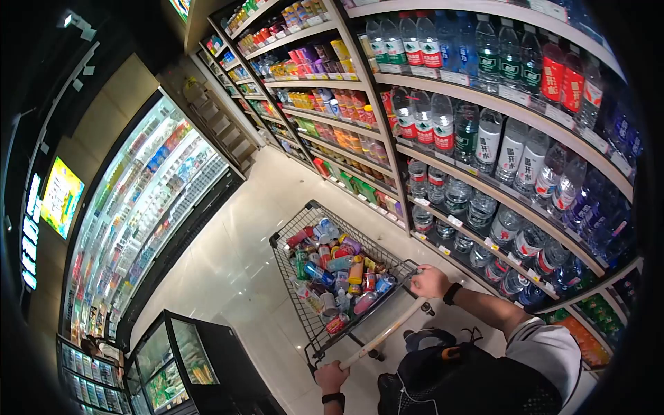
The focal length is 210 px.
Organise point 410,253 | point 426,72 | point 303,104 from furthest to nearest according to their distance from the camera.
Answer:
point 410,253 > point 303,104 > point 426,72

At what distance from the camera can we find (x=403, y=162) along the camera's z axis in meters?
1.024

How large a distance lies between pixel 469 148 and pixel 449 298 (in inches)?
20.95

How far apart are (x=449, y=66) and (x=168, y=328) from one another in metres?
1.996

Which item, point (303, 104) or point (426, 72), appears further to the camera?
point (303, 104)

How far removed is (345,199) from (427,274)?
1.443m

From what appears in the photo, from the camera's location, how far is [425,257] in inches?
66.44

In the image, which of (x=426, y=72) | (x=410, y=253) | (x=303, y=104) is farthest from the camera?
(x=410, y=253)

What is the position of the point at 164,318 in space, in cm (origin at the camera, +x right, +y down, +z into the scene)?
(-120.5, 85.8, 107.2)

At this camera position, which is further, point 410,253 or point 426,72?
point 410,253

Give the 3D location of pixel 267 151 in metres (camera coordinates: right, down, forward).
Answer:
(-0.826, -0.740, 2.905)

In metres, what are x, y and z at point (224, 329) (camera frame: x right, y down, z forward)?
(-0.929, 1.164, 1.546)

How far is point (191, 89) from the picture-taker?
6.712ft

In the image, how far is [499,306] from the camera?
30.1 centimetres

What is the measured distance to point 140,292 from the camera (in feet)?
7.001

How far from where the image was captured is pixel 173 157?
2025mm

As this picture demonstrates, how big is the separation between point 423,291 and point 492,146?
52.3 cm

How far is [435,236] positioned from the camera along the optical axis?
1.343 metres

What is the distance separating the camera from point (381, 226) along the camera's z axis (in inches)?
66.56

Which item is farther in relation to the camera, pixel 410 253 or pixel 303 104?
pixel 410 253

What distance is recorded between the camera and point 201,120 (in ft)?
7.411

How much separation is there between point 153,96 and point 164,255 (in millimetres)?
2089

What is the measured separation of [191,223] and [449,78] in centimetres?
288.5
